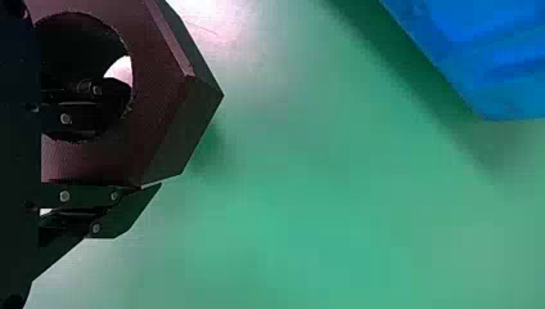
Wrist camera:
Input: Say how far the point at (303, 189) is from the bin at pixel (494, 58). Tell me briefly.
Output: Just about 170 millimeters.
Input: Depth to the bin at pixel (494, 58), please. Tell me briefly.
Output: Maybe 196 millimeters.
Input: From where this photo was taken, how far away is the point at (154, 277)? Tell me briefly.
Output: 225 millimeters.
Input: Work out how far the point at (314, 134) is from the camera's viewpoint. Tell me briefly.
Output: About 239 millimeters from the camera.
